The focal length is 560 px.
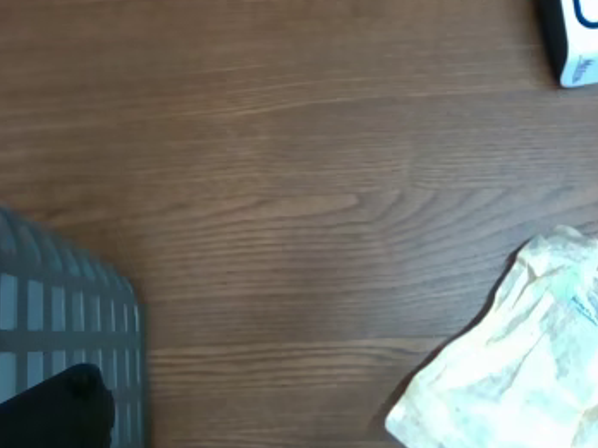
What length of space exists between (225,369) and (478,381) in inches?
8.05

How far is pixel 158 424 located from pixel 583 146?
42.8 cm

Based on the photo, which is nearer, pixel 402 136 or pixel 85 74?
pixel 402 136

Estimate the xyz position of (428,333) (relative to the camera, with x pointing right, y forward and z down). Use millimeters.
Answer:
(107, 453, 91)

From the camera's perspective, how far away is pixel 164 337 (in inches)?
19.40

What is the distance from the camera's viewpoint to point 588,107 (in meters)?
0.466

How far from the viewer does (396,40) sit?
0.512 m

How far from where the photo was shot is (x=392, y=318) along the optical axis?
1.512ft

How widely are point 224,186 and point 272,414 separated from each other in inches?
7.79

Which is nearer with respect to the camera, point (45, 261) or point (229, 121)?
point (45, 261)

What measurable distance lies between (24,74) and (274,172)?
0.859 ft

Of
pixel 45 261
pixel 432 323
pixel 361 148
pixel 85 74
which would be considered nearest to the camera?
pixel 45 261

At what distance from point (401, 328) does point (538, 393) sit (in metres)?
0.118

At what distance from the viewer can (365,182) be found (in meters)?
0.489

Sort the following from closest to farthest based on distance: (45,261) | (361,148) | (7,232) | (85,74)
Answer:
(7,232) < (45,261) < (361,148) < (85,74)

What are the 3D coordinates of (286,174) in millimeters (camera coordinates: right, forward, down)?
(-10, 504, -44)

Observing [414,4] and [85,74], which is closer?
[414,4]

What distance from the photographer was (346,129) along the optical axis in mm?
502

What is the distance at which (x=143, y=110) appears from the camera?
54.1 cm

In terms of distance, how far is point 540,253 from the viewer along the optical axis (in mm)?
444

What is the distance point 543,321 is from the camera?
1.350ft

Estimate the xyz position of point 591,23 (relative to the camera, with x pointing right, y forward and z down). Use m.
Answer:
(0.236, 0.413, -0.163)

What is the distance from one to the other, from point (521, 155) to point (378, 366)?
22.0 centimetres
